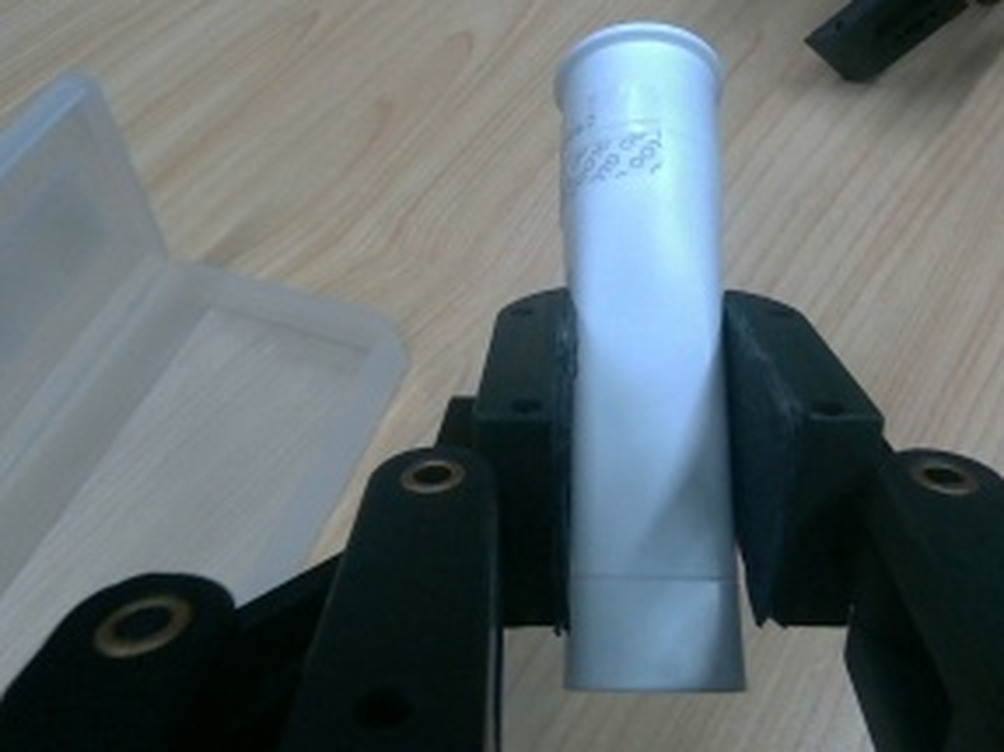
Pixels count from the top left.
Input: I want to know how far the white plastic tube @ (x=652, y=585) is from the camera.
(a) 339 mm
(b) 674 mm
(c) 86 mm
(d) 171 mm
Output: c
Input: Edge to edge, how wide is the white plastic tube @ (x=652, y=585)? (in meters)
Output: 0.018 m.
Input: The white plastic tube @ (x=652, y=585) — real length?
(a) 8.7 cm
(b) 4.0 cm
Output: a
